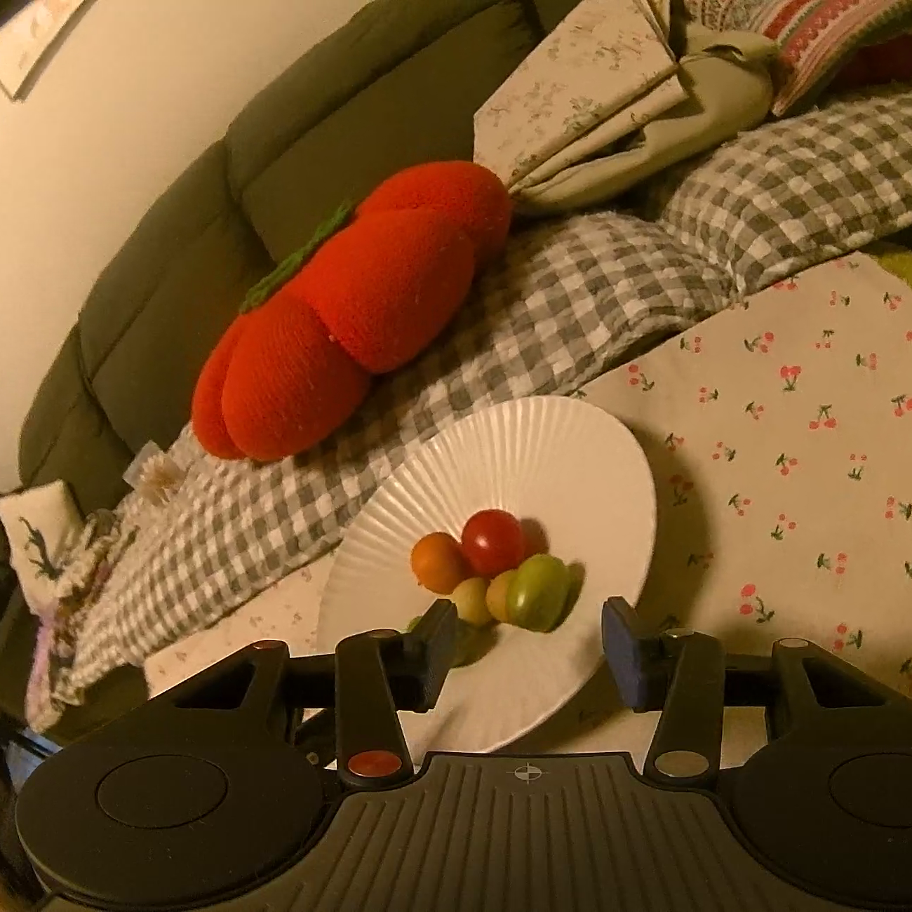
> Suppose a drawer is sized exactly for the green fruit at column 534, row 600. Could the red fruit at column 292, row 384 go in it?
no
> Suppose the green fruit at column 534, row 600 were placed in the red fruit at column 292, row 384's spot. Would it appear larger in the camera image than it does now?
no
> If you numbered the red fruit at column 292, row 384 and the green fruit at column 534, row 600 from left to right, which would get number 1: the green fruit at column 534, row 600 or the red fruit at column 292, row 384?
the red fruit
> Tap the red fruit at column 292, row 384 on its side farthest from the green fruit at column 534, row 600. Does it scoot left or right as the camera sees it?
right
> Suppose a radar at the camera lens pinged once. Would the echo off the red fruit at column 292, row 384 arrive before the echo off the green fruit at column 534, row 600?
no
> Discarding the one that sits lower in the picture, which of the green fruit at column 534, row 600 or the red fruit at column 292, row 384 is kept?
the red fruit
